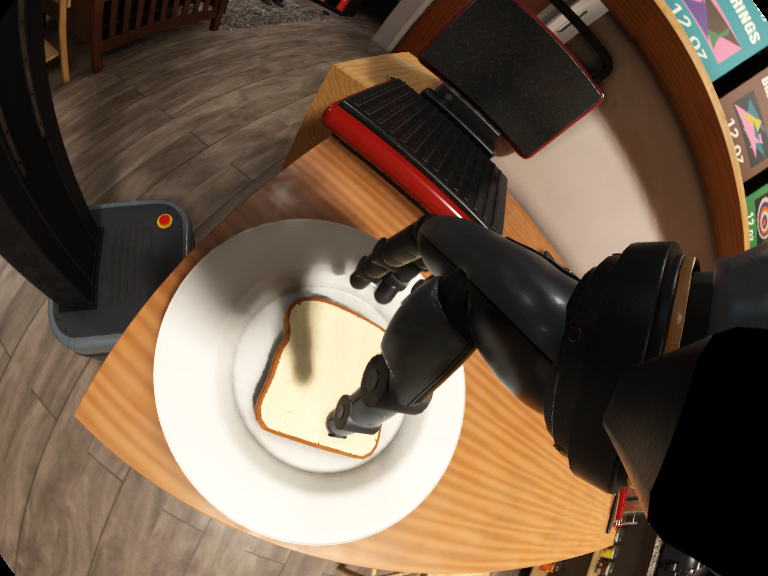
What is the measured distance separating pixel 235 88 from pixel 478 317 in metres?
1.84

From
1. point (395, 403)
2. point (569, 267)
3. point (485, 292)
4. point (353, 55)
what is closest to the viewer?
point (485, 292)

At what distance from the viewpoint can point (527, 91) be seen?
0.36 metres

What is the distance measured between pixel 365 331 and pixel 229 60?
2100mm

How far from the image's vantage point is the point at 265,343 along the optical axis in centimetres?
19.8

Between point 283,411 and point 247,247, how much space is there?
0.407 ft

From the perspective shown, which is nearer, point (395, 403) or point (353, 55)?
point (395, 403)

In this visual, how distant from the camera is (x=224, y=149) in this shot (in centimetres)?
104.2

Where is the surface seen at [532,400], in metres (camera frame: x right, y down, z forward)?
(0.039, 0.030, 0.063)

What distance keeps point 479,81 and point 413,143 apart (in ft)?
0.75

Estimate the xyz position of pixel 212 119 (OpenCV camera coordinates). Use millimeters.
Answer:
(-857, -842, 1049)

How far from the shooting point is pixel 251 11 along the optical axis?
158.5cm

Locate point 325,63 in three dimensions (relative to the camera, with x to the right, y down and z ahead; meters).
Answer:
(-0.478, -1.834, 1.758)

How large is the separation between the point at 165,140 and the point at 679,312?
1502 mm

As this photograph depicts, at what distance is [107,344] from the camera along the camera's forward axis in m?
0.43

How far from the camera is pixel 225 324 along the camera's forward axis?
175mm

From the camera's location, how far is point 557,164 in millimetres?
491

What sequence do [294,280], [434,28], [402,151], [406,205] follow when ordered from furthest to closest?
[434,28] → [406,205] → [402,151] → [294,280]

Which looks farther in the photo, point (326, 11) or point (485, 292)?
point (326, 11)

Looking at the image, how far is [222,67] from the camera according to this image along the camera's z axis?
3.893ft

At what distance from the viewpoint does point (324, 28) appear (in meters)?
2.08

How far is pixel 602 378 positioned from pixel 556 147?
621mm

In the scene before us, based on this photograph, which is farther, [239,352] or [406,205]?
[406,205]
